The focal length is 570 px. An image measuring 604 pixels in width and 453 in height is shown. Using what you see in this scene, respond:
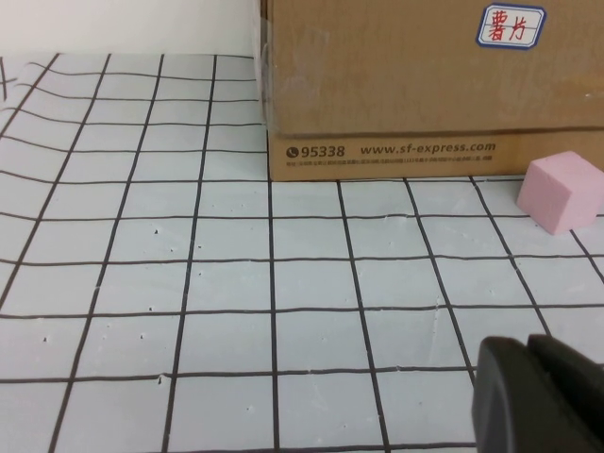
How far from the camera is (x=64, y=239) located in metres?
0.346

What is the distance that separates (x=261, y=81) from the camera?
353mm

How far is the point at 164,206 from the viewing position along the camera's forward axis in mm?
374

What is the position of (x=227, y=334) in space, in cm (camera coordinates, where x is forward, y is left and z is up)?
(29.5, 3.6, -5.2)

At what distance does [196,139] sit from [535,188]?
24.4 centimetres

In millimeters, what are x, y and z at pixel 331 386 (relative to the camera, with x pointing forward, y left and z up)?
(273, -16, -73)

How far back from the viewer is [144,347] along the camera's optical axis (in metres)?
0.287

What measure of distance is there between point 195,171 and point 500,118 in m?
0.209

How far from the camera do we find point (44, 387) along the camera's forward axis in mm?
268

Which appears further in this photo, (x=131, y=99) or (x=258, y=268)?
(x=131, y=99)

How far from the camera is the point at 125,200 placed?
377mm

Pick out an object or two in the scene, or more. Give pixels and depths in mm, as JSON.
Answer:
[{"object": "pink cube", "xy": [562, 192], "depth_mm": 348}]

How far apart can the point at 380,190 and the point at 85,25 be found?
0.322 m

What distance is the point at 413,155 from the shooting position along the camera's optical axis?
38.9 centimetres

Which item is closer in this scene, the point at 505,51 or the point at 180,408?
the point at 180,408

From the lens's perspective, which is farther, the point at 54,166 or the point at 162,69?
the point at 162,69

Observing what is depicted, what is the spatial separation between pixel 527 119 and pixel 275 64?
0.556ft

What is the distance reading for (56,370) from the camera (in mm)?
275
